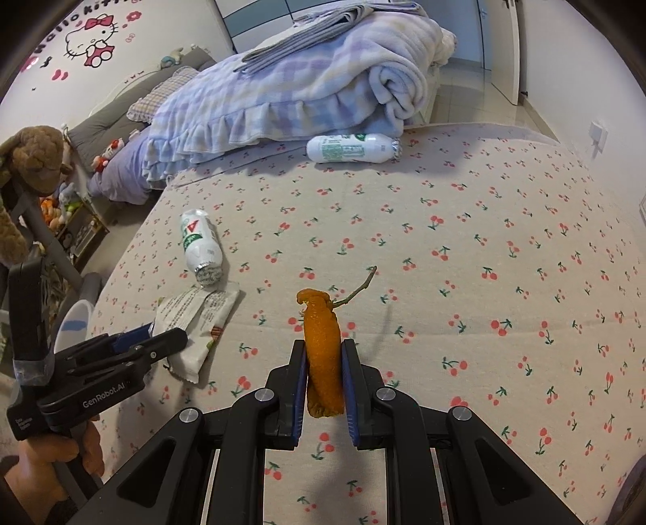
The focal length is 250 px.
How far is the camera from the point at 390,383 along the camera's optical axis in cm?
14.7

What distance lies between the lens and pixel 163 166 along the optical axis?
0.458 metres

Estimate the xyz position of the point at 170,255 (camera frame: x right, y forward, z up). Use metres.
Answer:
(-0.203, 0.281, 0.037)

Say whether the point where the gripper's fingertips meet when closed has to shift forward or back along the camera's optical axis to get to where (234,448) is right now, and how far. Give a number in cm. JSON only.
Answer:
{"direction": "back", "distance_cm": 7.8}

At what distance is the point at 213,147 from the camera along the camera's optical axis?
332 mm

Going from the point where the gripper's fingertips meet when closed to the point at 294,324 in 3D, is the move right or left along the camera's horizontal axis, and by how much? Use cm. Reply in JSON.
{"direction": "left", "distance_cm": 2.4}

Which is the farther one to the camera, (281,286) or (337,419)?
(281,286)

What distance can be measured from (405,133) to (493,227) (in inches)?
8.08

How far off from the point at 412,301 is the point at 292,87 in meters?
0.292

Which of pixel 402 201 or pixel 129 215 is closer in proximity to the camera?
pixel 402 201

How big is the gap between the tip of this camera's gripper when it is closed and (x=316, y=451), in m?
0.070

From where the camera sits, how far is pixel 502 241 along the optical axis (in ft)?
0.580

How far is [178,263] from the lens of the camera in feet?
0.877

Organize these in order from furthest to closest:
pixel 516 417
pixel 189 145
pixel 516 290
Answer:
pixel 189 145, pixel 516 290, pixel 516 417

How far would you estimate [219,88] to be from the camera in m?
0.292

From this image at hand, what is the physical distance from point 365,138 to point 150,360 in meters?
0.298

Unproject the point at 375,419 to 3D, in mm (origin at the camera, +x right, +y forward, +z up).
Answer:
(16, 69, -42)

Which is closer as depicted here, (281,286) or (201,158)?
(281,286)

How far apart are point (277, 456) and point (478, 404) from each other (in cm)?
13.5

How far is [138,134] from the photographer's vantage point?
986mm

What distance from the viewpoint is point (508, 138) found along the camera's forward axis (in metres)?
0.254

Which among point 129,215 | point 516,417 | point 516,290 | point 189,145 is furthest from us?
point 129,215

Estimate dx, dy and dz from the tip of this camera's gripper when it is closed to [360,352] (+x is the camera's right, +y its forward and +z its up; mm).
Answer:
(23, 34, -10)

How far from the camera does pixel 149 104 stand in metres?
1.029

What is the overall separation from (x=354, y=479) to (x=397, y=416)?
9.5 cm

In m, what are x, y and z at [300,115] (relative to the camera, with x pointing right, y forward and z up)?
(-0.031, 0.264, 0.215)

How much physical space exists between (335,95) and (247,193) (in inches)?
6.76
